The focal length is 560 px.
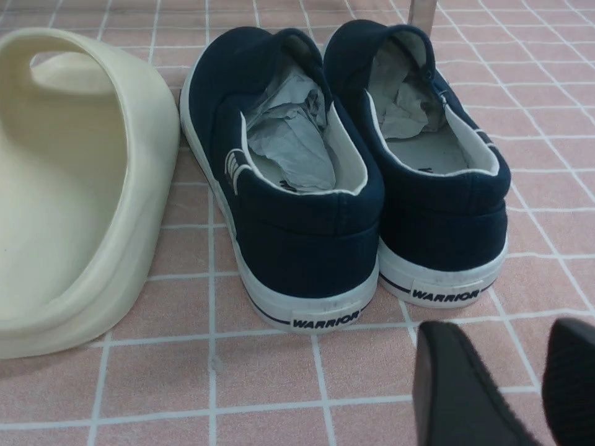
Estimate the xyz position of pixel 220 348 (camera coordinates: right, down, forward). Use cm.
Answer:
(-3.8, 6.2, 27.5)

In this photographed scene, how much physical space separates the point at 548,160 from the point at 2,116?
360 mm

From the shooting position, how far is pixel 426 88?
0.354 meters

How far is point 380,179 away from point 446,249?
0.154 ft

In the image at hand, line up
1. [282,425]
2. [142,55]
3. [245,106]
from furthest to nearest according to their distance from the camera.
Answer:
[142,55], [245,106], [282,425]

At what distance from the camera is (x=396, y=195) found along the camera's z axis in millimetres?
271

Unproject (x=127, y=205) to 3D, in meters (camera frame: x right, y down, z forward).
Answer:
(-0.089, -0.009, 0.292)

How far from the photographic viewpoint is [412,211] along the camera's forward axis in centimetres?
26.9

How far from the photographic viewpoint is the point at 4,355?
255 millimetres

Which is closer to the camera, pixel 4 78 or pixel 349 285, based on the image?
pixel 349 285

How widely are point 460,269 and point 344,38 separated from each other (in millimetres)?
157

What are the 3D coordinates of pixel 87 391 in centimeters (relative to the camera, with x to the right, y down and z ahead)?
(-9.6, 7.8, 25.4)

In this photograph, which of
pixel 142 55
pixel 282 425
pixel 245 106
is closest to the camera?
pixel 282 425

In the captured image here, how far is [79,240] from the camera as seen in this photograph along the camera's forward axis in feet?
0.985

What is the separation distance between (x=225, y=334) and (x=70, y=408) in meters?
0.078

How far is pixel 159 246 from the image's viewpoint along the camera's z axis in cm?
32.4

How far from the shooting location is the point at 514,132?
43.3 centimetres

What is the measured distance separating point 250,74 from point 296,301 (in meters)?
0.135

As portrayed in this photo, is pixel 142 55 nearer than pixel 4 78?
No

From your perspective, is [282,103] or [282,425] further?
[282,103]

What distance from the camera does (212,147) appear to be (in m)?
0.311

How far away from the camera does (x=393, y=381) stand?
267mm

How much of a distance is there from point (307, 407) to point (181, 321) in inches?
3.10
